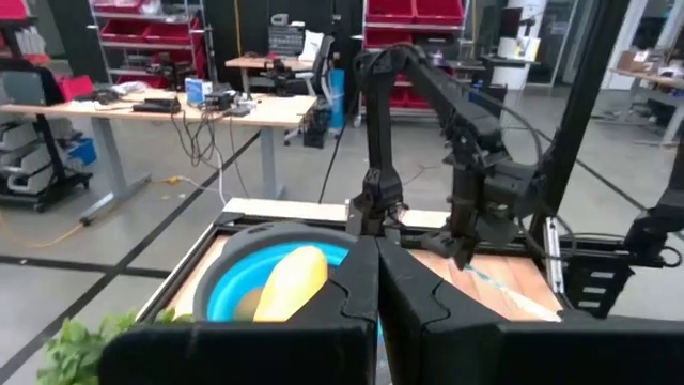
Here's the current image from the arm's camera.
* **point (x=43, y=165) camera distance:** 2.5 m.
* **farther from camera (point (x=19, y=93) vs point (x=414, y=104)):** Point (x=414, y=104).
* **estimated depth of point (x=610, y=215):** 2.7 m.
* **farther of point (x=329, y=189) and point (x=128, y=34):** Point (x=128, y=34).
